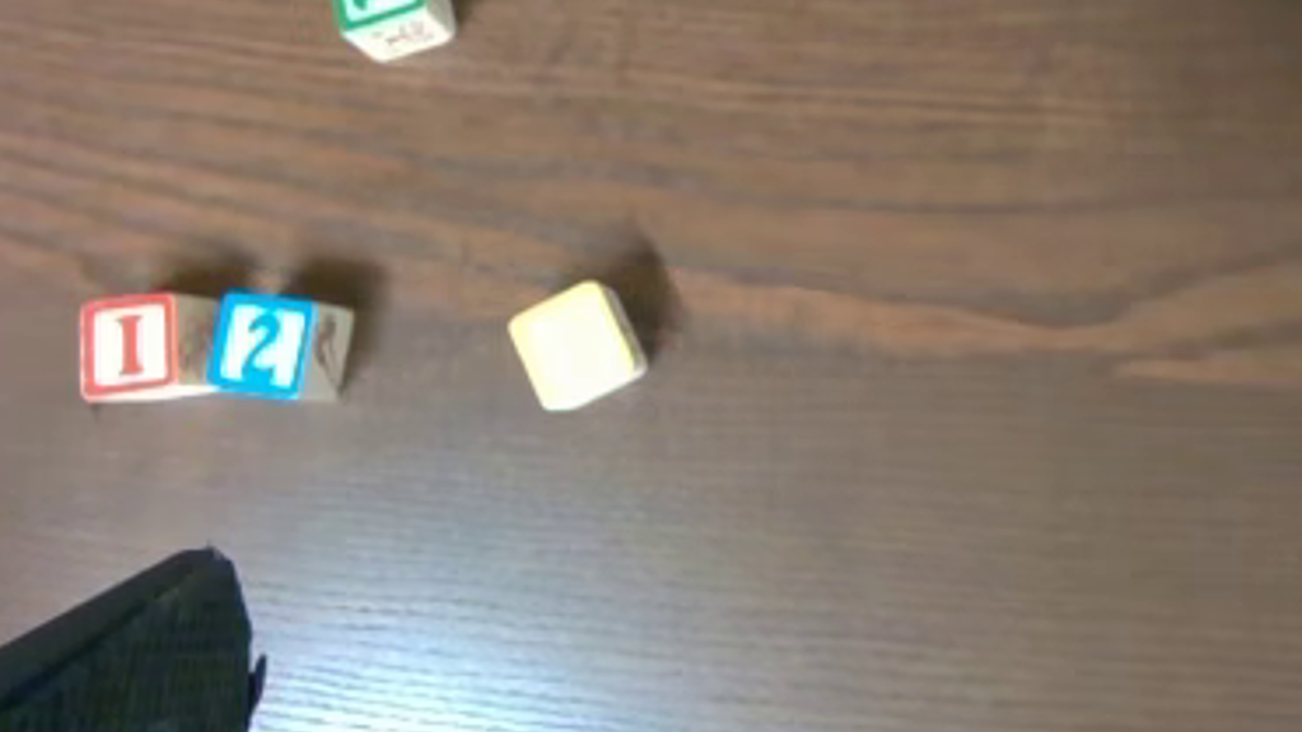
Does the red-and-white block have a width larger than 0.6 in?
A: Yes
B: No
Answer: A
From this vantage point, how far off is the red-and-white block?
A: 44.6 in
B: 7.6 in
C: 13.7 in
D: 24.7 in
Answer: C
